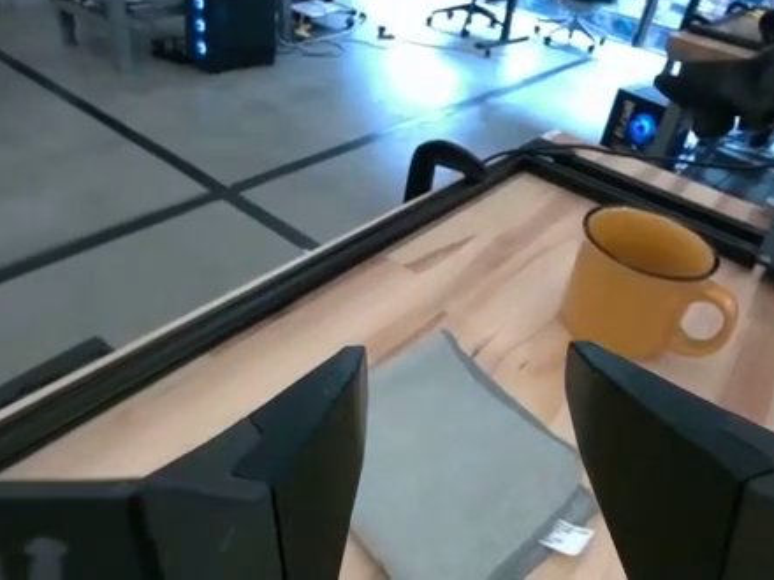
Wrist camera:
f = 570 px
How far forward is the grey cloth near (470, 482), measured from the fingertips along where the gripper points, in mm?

193

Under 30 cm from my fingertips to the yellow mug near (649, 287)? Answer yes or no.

No

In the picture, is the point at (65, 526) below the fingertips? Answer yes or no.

Yes

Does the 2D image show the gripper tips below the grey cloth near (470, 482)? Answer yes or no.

No

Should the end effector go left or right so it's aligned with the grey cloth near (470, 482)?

right

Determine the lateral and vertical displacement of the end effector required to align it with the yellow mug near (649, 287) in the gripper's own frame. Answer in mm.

right by 174, then down by 108

